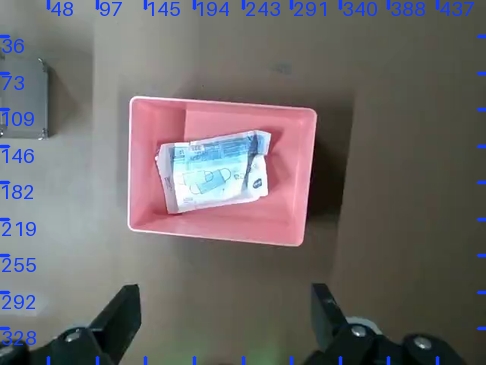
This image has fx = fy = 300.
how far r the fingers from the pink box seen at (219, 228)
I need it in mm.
414 mm
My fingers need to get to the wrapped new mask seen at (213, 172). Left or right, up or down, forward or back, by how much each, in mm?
left: 53 mm, up: 27 mm, forward: 438 mm
